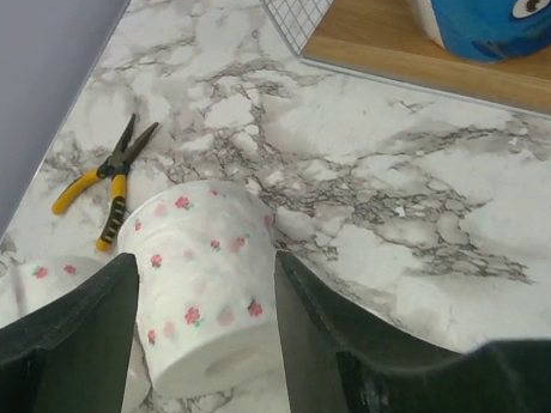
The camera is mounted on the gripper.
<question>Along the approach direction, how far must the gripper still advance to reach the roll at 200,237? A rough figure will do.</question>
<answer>10 centimetres ahead.</answer>
